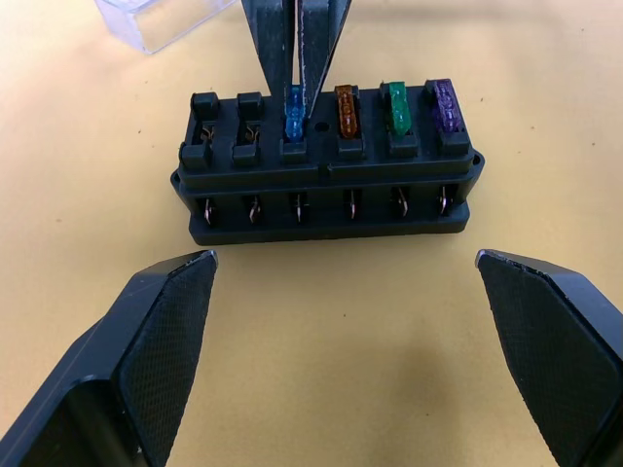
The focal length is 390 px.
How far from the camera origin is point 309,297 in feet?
0.402

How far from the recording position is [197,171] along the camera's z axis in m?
0.117

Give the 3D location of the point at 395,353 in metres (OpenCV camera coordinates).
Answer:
(0.025, 0.036, 0.110)

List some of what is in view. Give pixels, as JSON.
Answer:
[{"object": "clear cover", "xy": [160, 20]}]

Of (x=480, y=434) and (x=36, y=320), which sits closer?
(x=480, y=434)

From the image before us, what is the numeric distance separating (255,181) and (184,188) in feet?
0.077

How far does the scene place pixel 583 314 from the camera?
63 mm

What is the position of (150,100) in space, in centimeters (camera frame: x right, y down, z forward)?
(-7.5, -6.0, 17.8)

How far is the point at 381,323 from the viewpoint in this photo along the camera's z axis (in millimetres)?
115

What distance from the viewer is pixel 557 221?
12.9cm

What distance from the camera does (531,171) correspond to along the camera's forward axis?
0.141 m

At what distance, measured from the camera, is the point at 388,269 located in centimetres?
12.6

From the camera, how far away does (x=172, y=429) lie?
7.4 cm

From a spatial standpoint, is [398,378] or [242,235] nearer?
[398,378]

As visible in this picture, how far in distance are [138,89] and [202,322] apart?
0.139m

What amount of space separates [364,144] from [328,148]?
1.1 cm

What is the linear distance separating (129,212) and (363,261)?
0.295 feet

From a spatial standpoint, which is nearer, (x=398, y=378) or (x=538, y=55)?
(x=398, y=378)
